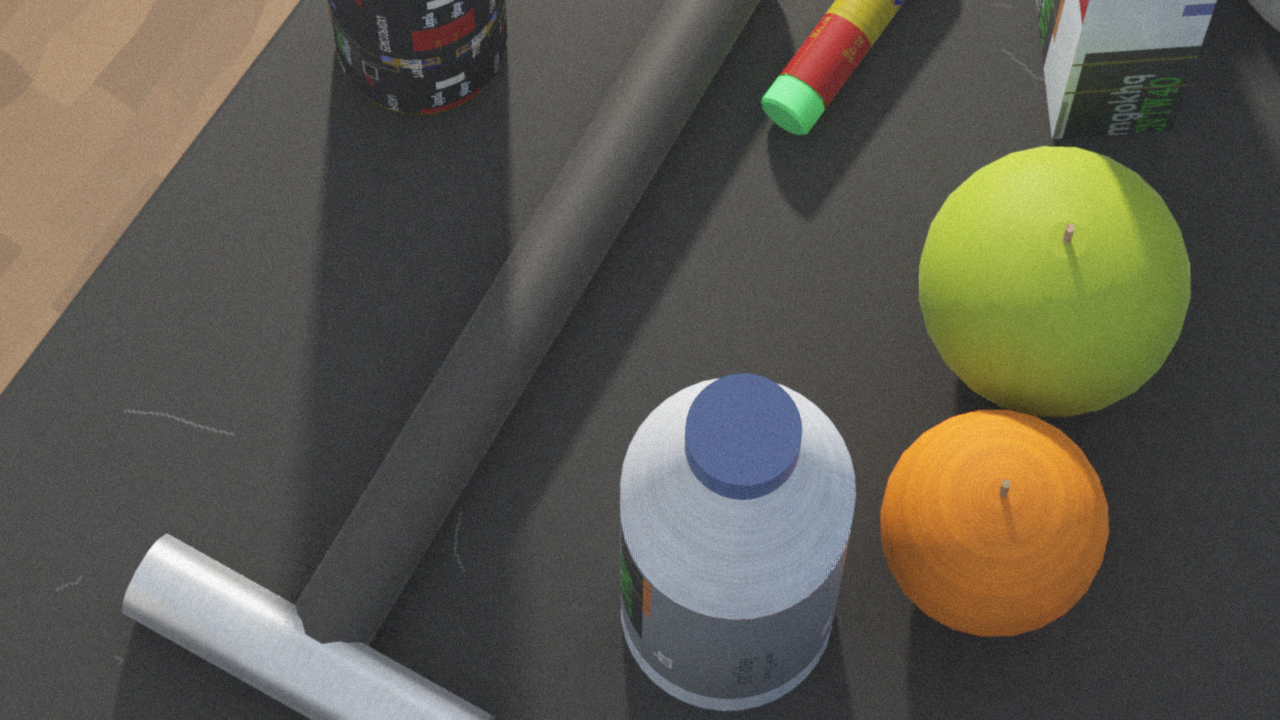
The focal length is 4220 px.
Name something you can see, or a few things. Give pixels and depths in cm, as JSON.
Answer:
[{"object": "bottle", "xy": [733, 541], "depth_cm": 110.2}]

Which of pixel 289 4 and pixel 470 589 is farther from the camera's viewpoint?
pixel 289 4

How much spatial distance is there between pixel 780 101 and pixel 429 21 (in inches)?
4.69

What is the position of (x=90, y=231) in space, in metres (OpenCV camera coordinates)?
(-0.278, -0.065, 2.133)

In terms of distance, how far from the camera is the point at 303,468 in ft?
4.13

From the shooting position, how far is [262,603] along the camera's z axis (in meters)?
1.22

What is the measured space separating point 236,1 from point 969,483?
1.05 metres

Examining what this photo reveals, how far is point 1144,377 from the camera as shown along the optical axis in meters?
1.23

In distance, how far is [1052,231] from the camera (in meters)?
1.20

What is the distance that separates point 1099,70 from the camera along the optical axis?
124.0 centimetres

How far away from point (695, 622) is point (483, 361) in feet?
0.44

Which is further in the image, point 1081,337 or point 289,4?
point 289,4

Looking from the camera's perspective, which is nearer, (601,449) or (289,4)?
(601,449)

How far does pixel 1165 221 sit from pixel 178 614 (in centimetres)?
30.7

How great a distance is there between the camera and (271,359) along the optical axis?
126.8cm

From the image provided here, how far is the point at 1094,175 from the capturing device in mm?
1216

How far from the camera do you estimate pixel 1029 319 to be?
47.36 inches

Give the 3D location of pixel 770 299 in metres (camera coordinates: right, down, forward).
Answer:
(0.039, -0.018, 1.275)
